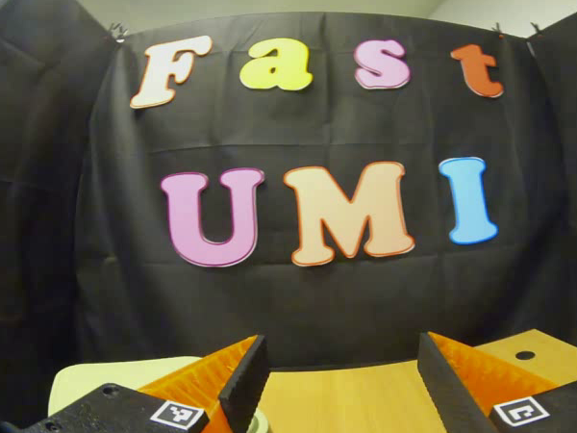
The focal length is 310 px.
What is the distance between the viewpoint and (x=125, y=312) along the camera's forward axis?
76.9 centimetres

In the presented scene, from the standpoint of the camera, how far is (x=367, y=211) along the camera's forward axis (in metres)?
0.777

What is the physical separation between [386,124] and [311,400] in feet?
2.779

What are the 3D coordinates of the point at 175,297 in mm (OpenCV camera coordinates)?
(-318, 252, 773)

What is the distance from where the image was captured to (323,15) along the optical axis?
85.6cm

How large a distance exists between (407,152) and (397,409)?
74.8 cm

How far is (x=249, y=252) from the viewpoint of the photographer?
777mm

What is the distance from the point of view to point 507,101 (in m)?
0.716

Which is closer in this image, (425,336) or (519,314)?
(425,336)

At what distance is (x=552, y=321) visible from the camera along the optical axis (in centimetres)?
61.1

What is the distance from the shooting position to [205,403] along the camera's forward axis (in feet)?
0.284

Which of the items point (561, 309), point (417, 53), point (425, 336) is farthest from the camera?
point (417, 53)

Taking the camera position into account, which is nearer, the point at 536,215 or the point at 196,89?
the point at 536,215

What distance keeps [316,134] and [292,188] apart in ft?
0.607

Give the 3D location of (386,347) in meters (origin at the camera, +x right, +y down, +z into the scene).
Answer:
(0.251, 0.417, 0.737)

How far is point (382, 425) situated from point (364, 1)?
2661 millimetres

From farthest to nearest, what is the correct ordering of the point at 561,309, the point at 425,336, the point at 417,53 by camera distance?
1. the point at 417,53
2. the point at 561,309
3. the point at 425,336

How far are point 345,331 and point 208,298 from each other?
1.234ft

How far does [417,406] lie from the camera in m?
0.485

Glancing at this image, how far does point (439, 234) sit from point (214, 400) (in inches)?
31.33

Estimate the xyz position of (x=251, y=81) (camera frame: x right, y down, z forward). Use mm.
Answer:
(-127, -454, 828)

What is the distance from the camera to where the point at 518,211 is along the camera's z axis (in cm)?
68.1

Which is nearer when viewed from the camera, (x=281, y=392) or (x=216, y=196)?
(x=281, y=392)
